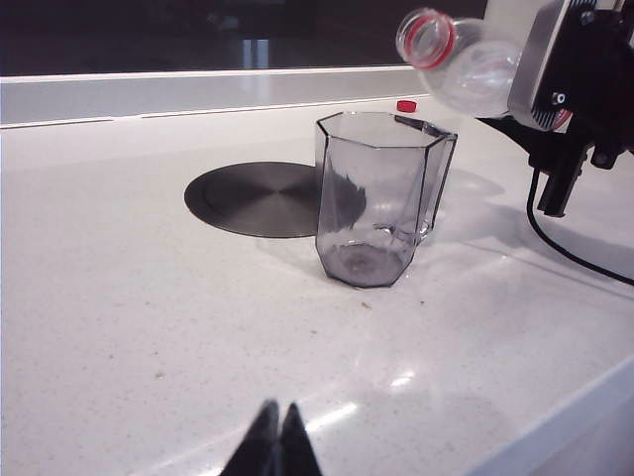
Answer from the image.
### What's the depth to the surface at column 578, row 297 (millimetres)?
~320 millimetres

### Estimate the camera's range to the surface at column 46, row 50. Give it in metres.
~0.554 metres

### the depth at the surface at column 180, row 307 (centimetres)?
~27.6 centimetres

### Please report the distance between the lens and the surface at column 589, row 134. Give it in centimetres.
~30.6 centimetres

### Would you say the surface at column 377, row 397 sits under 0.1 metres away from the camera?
Nope

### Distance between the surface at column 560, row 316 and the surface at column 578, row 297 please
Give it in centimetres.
~3.4 centimetres

